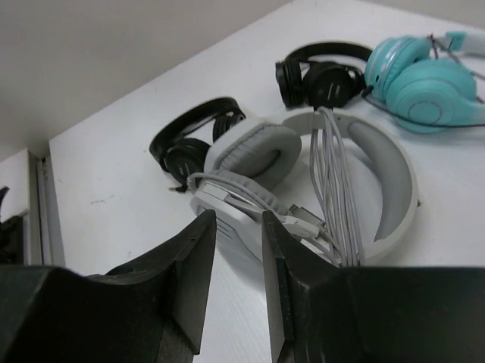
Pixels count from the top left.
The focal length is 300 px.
**Question:** If the hand keeps moving straight where it points, how far until the fingertips are level with the light-grey headphones, in millimetres? A rough figure will do. Just the number.
**Answer:** 131

**Question:** Estimate how far the light-grey headphones sits to the left or right of the gripper tips. (in millimetres) A rough figure will do.
**Answer:** right by 9

